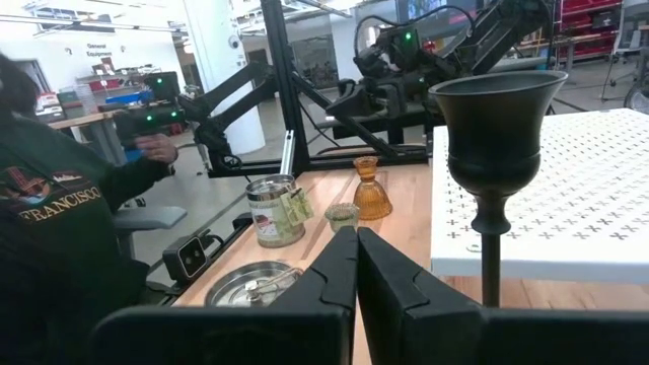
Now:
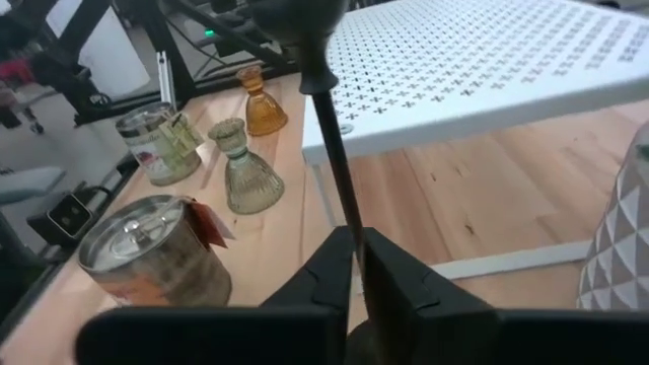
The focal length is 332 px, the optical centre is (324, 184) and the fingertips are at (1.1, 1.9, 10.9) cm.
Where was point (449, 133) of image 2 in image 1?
[594, 275]
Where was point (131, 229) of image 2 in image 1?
[250, 289]
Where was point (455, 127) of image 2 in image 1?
[603, 271]
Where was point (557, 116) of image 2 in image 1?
out of view
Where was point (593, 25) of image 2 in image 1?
out of view
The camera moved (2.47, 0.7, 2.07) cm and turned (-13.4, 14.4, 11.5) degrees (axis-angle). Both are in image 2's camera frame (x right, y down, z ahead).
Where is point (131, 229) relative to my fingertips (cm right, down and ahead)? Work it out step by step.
Match in image 1: (250, 289)
Lens distortion: small
Corrected for the turn = (250, 289) rotated by (13.4, -14.4, -11.5) degrees = (178, 235)
Disparity in x = 178 - 131 = 47 px
Pixels from centre = 178 - 324 = -146 px
Depth = (focal length × move right - pixels from centre × move ahead) / disparity = (332 × 2.47 - (-146) × 2.07) / 47 = (820.04 - (-302.22)) / 47 = 1122.26 / 47 = 23.9 cm
Right of the camera ≈ -14.1 cm
Down from the camera ≈ 3.2 cm
From the fingertips = (right, down, depth) - fingertips = (-14.1, 3.2, 23.9) - (1.1, 1.9, 10.9) = (-15.2, 1.3, 13.0) cm
Between the fingers? no
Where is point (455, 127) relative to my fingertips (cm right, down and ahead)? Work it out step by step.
Match in image 1: (603, 271)
Lens distortion: small
Corrected for the turn = (603, 271) rotated by (13.4, -14.4, -11.5) degrees = (483, 145)
Disparity in x = 483 - 455 = 28 px
Pixels from centre = 483 - 324 = 159 px
Depth = (focal length × move right - pixels from centre × move ahead) / disparity = (332 × 2.47 - 159 × 2.07) / 28 = (820.04 - 329.13) / 28 = 490.91 / 28 = 17.5 cm
Right of the camera = (x - centre x) × depth / focal length = (455 - 324) × 17.5 / 332 = 6.9 cm
Down from the camera = (y - centre y) × depth / focal length = (127 - 184) × 17.5 / 332 = -3.0 cm
From the fingertips = (right, down, depth) - fingertips = (6.9, -3.0, 17.5) - (1.1, 1.9, 10.9) = (5.8, -4.9, 6.6) cm
Between the fingers? no
